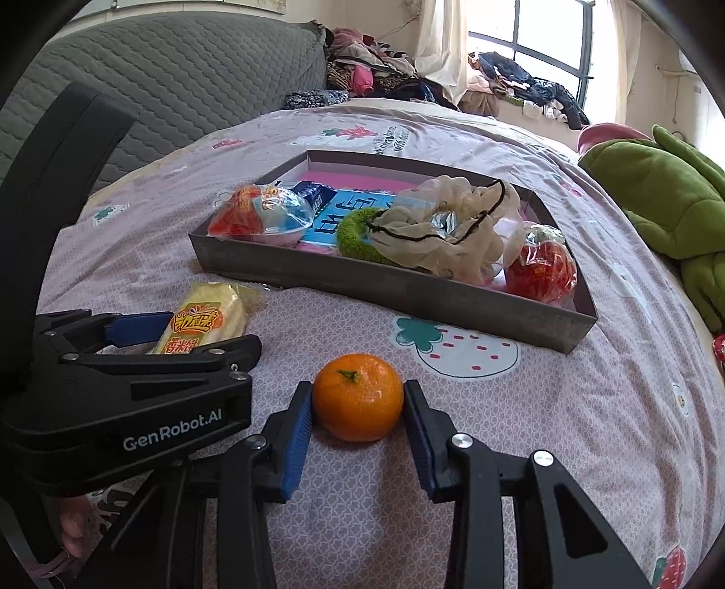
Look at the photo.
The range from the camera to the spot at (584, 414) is 12 cm.
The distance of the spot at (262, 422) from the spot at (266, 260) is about 10 cm.
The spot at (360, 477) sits 10 cm from the camera.
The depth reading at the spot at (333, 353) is 14 cm.
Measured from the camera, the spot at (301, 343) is 15 cm away.
